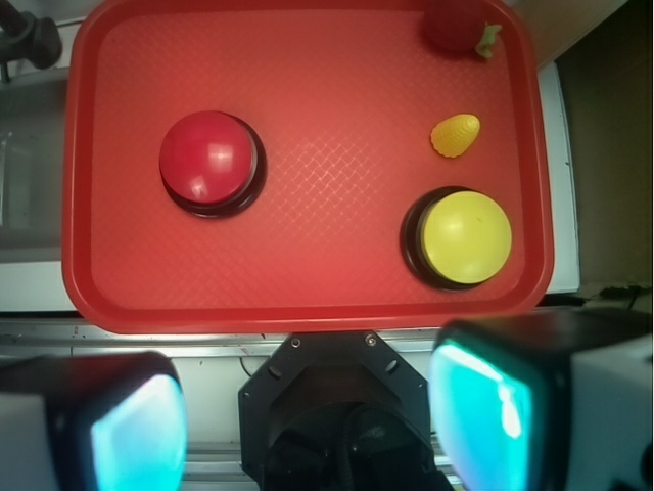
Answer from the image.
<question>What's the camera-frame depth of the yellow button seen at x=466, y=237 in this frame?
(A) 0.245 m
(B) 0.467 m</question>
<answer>A</answer>
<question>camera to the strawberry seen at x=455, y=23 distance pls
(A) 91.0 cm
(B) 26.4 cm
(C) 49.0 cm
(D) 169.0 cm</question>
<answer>B</answer>
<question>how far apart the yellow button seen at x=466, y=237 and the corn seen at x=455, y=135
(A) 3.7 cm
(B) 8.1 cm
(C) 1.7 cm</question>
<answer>B</answer>
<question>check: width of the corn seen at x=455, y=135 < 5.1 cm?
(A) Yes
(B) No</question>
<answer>A</answer>
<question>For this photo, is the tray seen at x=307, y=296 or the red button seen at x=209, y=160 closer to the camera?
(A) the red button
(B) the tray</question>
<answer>A</answer>
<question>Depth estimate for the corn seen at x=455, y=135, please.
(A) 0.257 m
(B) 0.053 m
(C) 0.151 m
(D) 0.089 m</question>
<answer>A</answer>
